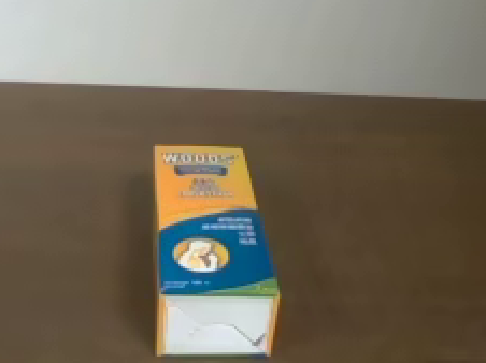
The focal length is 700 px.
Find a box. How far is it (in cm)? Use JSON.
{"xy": [216, 273], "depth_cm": 33.4}
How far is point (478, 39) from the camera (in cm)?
60.5
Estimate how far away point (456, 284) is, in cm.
39.5
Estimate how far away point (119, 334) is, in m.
0.35
